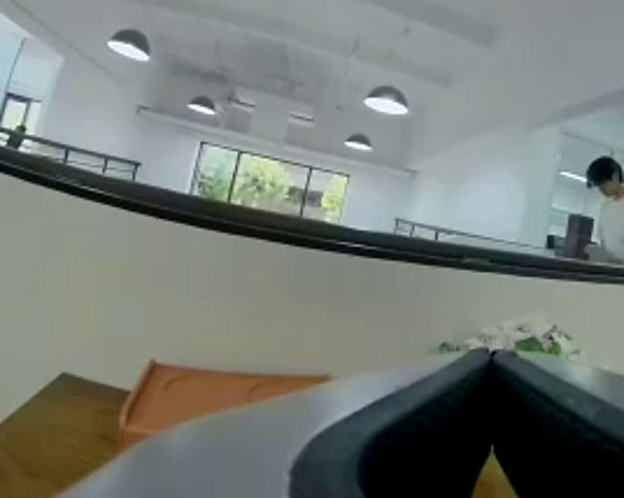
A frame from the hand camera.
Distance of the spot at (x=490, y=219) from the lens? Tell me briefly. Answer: About 3.50 m from the camera.
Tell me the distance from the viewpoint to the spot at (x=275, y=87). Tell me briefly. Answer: The camera is 5.64 m from the spot at (x=275, y=87).
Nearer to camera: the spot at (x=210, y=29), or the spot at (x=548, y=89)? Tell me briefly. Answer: The spot at (x=548, y=89) sits closer.
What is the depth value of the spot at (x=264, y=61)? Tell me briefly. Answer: About 5.29 m from the camera.
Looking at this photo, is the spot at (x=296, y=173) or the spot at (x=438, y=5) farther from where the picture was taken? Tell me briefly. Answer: Farther: the spot at (x=296, y=173)
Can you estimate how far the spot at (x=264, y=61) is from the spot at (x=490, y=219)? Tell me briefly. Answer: Roughly 4.19 m in a straight line.
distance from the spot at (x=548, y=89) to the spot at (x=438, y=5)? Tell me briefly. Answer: I'd say 1.76 m.
